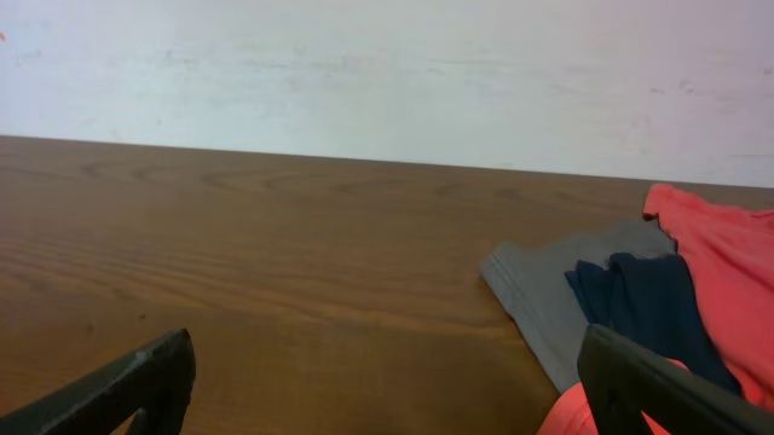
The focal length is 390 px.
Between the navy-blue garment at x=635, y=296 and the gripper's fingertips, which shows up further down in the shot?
The gripper's fingertips are further down in the shot.
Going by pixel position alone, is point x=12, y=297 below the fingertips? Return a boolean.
False.
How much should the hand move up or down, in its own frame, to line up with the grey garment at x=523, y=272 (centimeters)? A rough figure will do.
The up/down move of the end effector in its own frame that lines it up with the grey garment at x=523, y=272 is 14 centimeters down.
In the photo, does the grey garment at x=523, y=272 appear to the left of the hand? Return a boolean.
False
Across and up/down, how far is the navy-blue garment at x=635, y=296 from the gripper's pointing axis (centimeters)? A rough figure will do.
The gripper should go 22 centimeters right and 14 centimeters down.
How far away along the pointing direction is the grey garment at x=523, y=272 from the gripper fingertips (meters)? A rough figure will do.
Close to 0.25 meters.
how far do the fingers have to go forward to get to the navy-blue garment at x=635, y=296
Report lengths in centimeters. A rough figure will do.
It's 21 centimeters.
